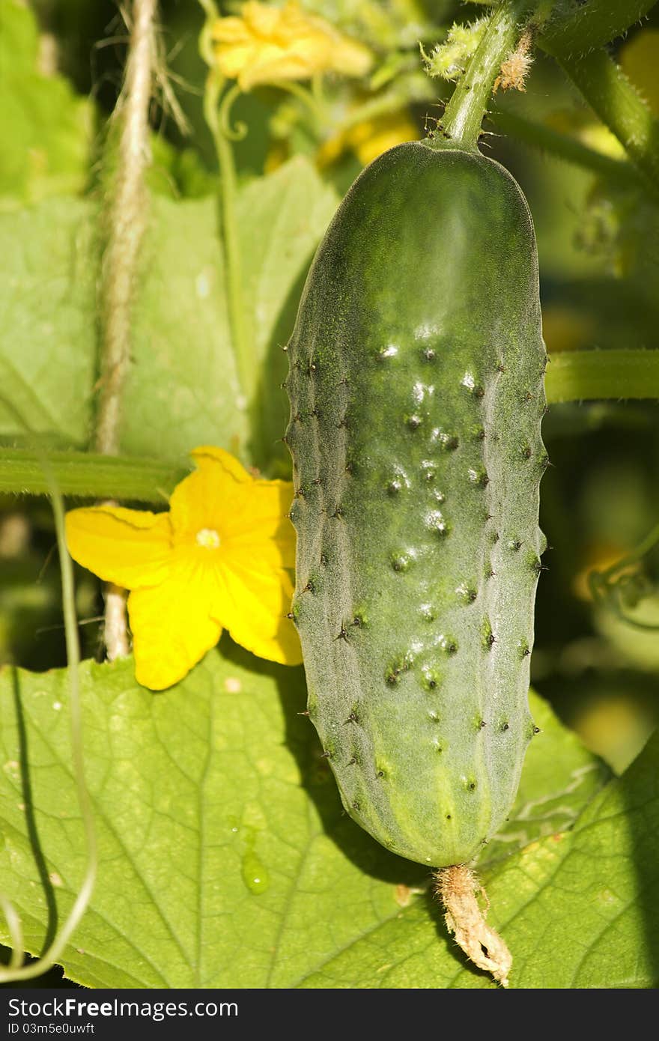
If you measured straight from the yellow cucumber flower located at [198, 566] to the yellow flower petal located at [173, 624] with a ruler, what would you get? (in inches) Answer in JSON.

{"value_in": 0.5}

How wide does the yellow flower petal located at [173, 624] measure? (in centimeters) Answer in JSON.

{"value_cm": 1.7}

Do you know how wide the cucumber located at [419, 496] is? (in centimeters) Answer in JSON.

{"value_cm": 3.8}

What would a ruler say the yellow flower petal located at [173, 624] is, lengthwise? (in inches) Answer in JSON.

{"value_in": 0.9}

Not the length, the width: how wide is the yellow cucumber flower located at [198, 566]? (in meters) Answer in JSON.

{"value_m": 0.038}

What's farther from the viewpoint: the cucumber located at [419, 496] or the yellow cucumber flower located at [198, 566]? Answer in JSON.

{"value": "yellow cucumber flower"}

